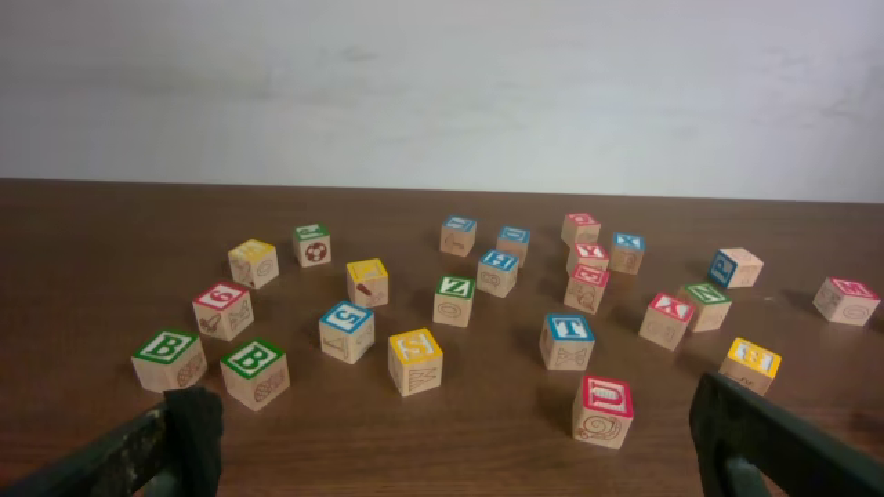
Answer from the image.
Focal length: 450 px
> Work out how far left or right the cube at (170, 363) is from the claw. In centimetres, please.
17.2 cm to the left
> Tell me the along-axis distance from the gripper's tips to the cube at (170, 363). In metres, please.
0.150 m
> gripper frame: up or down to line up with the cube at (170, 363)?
down
